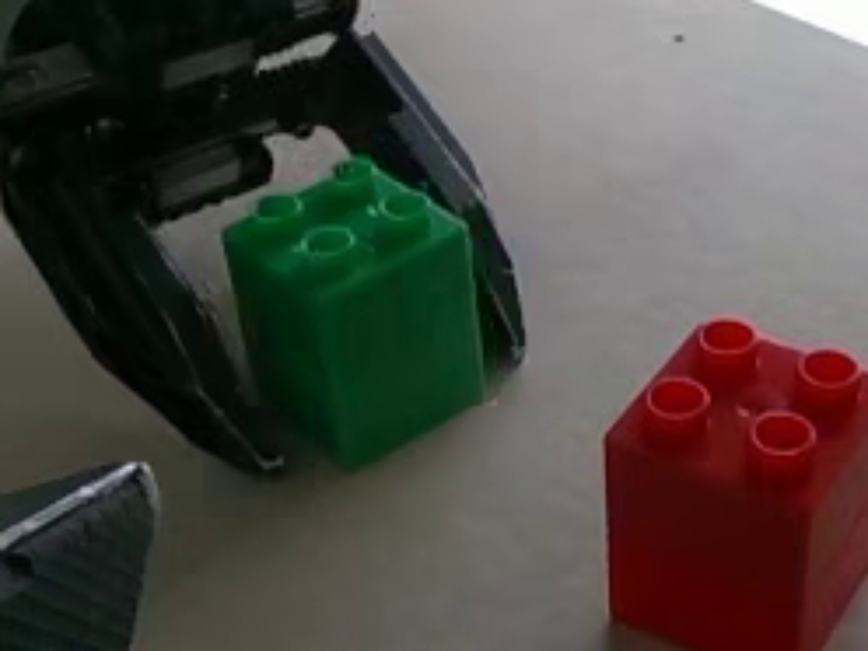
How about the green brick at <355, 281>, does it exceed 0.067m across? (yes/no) No
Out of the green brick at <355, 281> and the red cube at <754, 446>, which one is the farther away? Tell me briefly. Probably the green brick.
